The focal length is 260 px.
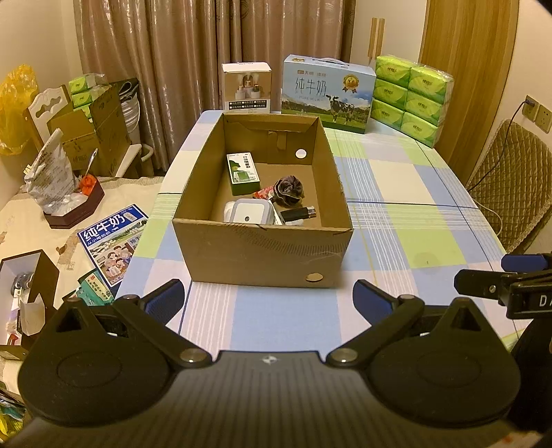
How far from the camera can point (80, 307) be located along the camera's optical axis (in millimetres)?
72

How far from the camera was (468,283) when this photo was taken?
17.2 cm

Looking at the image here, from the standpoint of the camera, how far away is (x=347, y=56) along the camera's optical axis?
1348 millimetres

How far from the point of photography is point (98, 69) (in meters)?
1.313

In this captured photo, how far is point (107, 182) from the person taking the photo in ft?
3.281

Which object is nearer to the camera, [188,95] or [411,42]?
[411,42]

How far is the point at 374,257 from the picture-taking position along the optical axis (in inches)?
16.51

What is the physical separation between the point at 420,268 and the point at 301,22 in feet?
4.938

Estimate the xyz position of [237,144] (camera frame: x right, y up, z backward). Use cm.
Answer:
(-7.4, 17.3, -57.5)

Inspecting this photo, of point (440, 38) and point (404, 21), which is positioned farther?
point (404, 21)

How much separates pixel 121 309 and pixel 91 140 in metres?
1.182

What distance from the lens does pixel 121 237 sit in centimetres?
64.2

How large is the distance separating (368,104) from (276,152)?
350mm

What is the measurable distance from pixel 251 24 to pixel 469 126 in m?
1.293

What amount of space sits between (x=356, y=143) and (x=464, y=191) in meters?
0.351

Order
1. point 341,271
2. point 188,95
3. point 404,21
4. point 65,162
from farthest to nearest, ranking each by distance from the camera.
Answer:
point 188,95
point 65,162
point 404,21
point 341,271

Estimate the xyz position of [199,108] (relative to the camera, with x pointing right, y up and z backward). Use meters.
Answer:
(-0.475, 0.751, -1.592)

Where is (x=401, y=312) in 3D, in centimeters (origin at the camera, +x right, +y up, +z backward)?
(4.7, -3.3, -7.9)

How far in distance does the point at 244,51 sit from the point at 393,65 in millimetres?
1031

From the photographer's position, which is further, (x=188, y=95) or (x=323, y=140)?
(x=188, y=95)

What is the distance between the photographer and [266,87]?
65.7cm

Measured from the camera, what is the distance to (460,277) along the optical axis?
18.2 centimetres

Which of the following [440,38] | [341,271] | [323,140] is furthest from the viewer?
[440,38]
